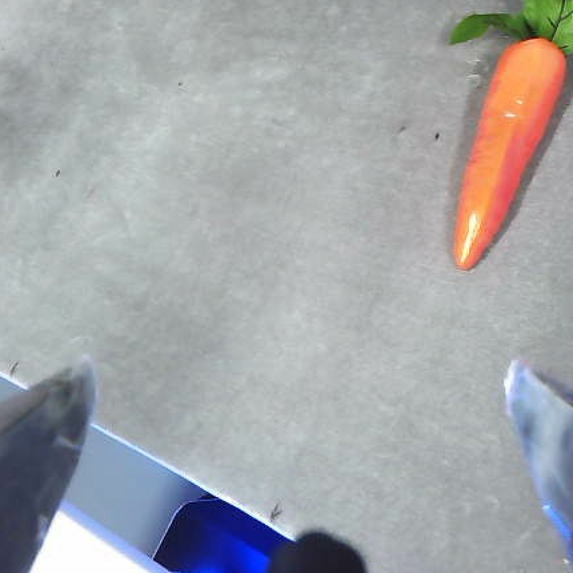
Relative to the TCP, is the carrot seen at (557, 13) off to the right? yes
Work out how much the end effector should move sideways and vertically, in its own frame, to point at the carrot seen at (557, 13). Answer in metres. 0.151 to the right, then 0.080 up
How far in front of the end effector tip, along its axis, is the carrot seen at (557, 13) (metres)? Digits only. 0.274
